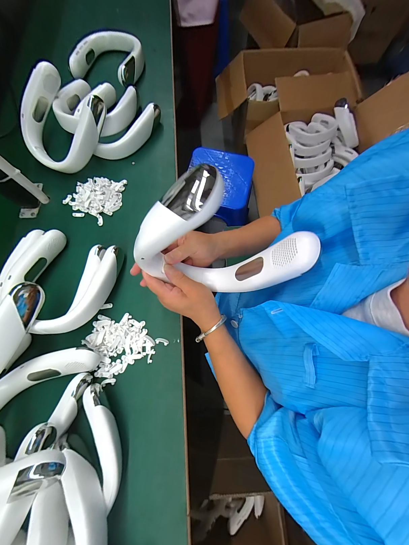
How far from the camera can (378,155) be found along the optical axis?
19.6 centimetres

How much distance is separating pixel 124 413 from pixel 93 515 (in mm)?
126

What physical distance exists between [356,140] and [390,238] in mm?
1270

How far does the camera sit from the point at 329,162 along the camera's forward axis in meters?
1.067

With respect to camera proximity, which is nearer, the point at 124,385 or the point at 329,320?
the point at 329,320

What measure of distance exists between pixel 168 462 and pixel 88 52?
1.101m

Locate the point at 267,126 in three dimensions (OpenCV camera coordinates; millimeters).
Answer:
(327, -763, 1072)

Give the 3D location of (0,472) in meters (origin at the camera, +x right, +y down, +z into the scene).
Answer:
(-0.238, 0.232, 0.239)

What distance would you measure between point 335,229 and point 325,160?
105.3cm

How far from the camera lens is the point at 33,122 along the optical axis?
0.514 metres

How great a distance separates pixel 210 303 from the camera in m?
0.311

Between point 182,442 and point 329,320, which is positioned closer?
point 329,320

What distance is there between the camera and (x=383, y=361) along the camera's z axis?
6.28 inches

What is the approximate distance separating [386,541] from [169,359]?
13.51 inches

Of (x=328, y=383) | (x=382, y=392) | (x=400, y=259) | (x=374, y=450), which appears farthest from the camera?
(x=328, y=383)

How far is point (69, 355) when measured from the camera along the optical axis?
37.0cm

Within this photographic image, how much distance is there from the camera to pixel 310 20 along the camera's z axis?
146.1 cm

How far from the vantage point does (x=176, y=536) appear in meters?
0.339

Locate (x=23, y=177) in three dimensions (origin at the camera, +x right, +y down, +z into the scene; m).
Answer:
(-0.400, -0.210, 0.453)

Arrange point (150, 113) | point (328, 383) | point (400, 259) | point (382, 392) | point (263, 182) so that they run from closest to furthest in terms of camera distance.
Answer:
point (382, 392) < point (400, 259) < point (328, 383) < point (150, 113) < point (263, 182)

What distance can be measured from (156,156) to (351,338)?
629 mm

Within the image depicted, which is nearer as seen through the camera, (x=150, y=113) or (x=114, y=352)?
(x=114, y=352)

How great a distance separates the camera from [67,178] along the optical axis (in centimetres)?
53.8
